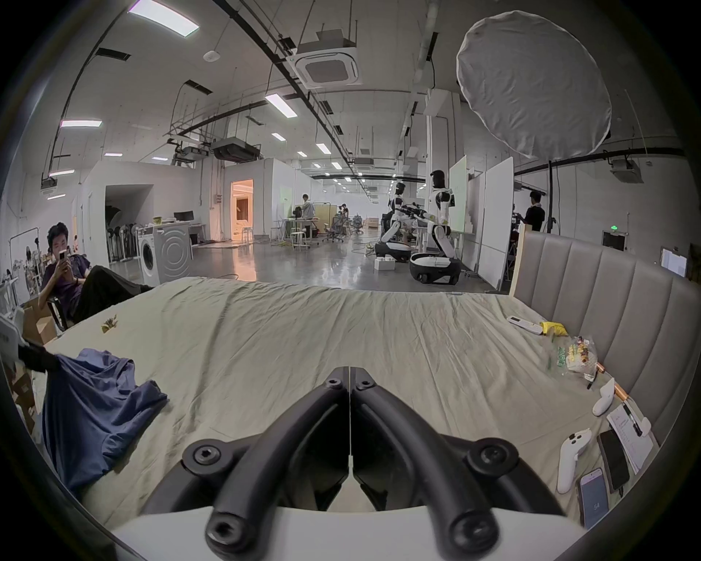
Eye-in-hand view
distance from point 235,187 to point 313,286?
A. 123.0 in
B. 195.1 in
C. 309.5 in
C
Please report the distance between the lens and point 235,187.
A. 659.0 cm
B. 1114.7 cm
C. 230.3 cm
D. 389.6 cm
A
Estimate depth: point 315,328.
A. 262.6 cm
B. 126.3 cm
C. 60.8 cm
C
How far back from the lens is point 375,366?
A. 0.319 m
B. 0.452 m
B
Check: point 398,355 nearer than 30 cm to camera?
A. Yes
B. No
B
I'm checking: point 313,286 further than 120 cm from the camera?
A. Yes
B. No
B
